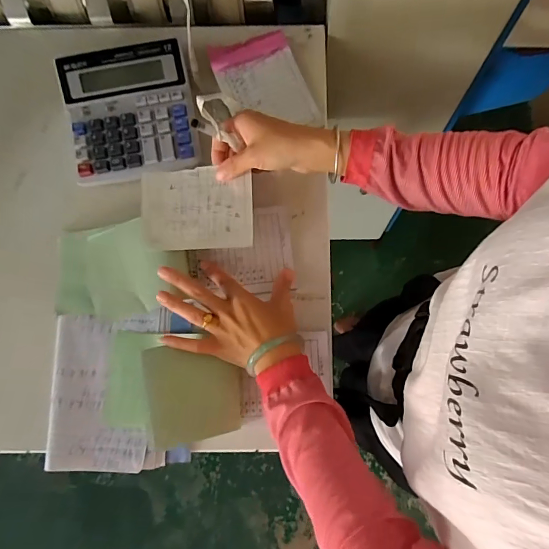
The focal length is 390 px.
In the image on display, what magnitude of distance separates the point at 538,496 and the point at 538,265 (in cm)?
12.5

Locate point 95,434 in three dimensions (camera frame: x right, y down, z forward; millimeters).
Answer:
(-206, 186, 447)

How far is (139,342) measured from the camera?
0.471 m

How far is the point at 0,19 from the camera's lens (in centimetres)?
59.5

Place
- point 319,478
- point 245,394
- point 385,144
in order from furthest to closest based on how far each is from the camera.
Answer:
point 245,394
point 385,144
point 319,478

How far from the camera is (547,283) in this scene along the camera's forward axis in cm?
20.9

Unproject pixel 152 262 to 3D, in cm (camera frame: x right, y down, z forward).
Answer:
(-13.8, -1.2, 45.8)

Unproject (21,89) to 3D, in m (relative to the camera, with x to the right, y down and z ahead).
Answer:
(-0.339, -0.247, 0.572)

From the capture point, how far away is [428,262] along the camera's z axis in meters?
1.402

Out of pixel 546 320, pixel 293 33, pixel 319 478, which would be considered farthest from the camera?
pixel 293 33

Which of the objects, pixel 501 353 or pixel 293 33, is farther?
pixel 293 33

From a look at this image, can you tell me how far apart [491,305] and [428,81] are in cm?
53.4

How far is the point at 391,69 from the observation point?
0.621 metres

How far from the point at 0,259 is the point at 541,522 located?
2.321 ft

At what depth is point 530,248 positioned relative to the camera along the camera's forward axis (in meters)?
0.227

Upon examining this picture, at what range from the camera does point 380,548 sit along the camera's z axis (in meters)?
0.272

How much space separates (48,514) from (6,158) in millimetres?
1096

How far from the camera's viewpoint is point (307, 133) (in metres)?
0.412

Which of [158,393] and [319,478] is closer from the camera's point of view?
[319,478]

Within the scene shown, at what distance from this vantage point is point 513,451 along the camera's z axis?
0.182 m

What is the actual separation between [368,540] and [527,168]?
34.7cm

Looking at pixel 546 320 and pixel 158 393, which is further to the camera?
pixel 158 393

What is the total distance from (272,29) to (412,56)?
21.0 cm
